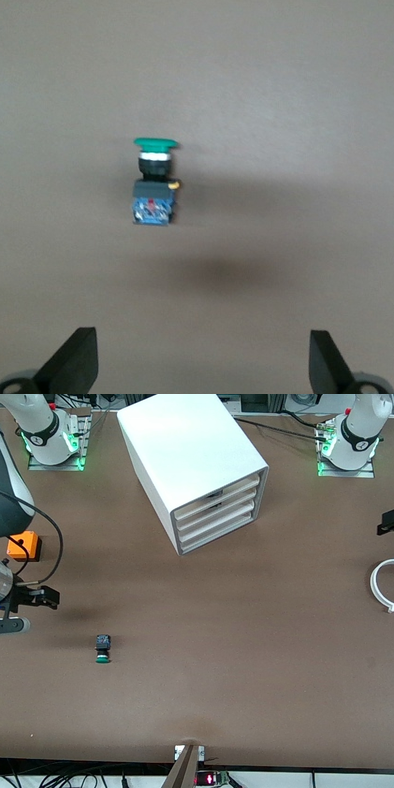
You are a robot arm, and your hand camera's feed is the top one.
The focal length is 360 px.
measured distance the button at pixel (153, 183) to the surface at (124, 162): 4.7 centimetres
the surface at (369, 24) to the surface at (234, 332) dist: 32.5 centimetres
line length the surface at (387, 283) to the surface at (255, 324): 14.1 centimetres
camera-to-surface at (387, 283) distance: 34.4 centimetres
the button at pixel (153, 183) distance from viewpoint: 33.5 centimetres
lens-to-surface at (369, 24) distance: 31.7 centimetres
